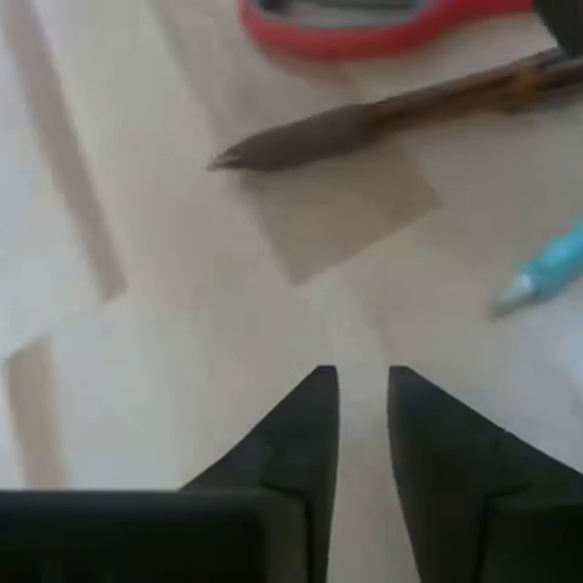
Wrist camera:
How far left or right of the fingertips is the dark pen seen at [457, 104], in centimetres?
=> Best guess: 3.2 cm right.
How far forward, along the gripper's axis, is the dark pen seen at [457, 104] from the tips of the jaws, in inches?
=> Looks like 2.6 in.
